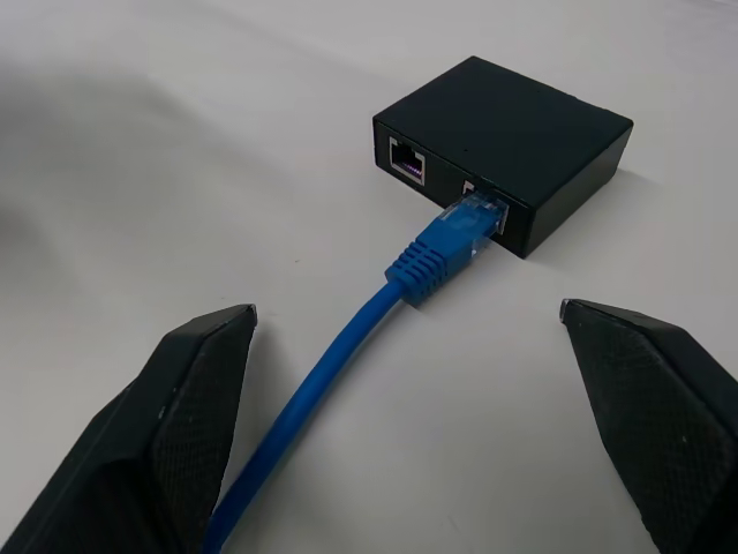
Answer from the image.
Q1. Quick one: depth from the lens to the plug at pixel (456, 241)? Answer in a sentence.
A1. From where the picture was taken, the plug at pixel (456, 241) is about 11 centimeters away.

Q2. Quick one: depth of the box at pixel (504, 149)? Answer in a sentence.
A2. From where the picture was taken, the box at pixel (504, 149) is about 12 centimeters away.

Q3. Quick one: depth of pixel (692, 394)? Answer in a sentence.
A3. From where the picture was taken, pixel (692, 394) is about 6 centimeters away.

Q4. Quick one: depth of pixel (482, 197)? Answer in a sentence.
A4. From where the picture was taken, pixel (482, 197) is about 12 centimeters away.

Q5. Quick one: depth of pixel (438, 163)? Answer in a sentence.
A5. From where the picture was taken, pixel (438, 163) is about 12 centimeters away.

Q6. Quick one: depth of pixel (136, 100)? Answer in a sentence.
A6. From where the picture was taken, pixel (136, 100) is about 18 centimeters away.

